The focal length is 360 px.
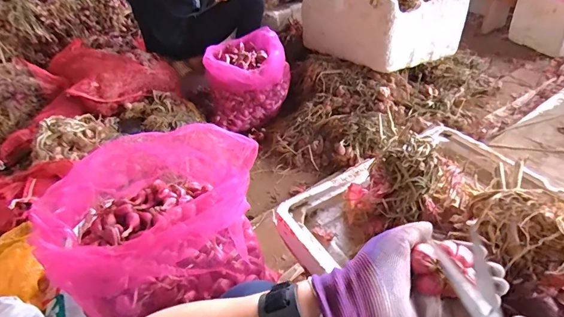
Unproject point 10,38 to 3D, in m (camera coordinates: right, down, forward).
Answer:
(-1.238, -0.548, 1.623)

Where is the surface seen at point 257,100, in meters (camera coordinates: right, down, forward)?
(-0.094, -0.227, 1.381)

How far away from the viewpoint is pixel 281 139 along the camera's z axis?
1.34 meters

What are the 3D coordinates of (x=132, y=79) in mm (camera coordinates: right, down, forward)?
(-590, -310, 1399)

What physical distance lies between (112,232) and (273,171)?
777 millimetres

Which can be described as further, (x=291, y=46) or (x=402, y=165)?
(x=291, y=46)

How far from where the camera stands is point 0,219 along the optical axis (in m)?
0.94

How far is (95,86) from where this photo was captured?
4.317ft

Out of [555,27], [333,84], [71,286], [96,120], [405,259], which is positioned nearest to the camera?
[405,259]

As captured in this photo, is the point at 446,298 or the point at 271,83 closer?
the point at 446,298

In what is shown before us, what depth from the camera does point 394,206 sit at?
509 millimetres

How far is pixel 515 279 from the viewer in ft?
1.23

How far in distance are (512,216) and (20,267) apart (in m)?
0.94

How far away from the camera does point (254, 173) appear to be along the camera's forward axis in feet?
4.16

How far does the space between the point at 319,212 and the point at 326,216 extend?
0.046ft

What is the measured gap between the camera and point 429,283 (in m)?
0.31

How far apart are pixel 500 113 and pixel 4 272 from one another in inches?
64.74

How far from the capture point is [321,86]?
1395 millimetres

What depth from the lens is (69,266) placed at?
481 mm

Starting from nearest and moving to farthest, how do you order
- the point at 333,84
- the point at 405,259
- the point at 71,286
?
the point at 405,259 → the point at 71,286 → the point at 333,84

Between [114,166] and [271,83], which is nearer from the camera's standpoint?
[114,166]

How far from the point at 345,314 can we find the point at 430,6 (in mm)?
1325

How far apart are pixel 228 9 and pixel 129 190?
1137mm
